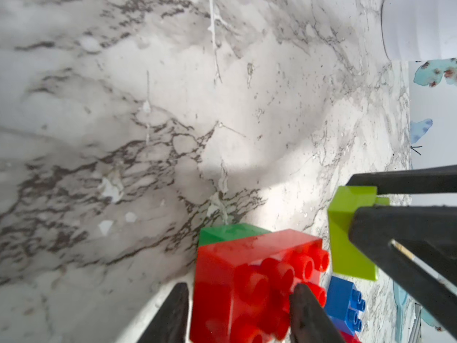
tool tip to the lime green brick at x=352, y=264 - 2 in
